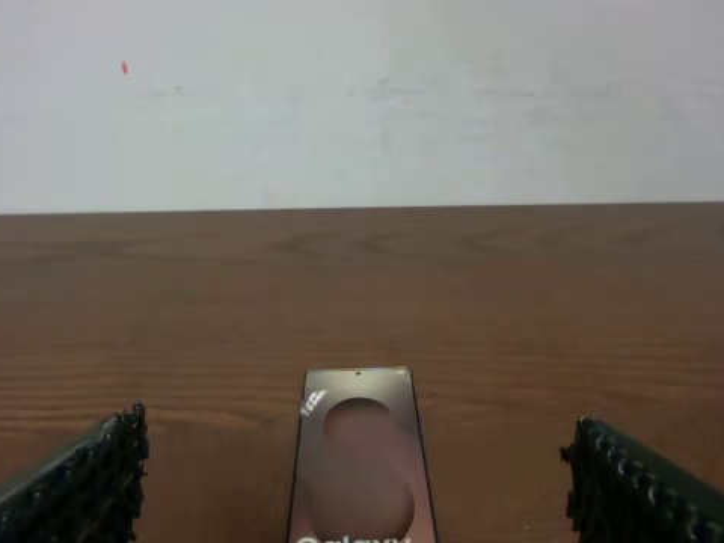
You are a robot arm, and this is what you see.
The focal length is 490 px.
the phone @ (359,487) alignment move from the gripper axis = 0.4 centimetres to the left / 15.3 centimetres down
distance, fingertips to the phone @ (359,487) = 19.4 centimetres
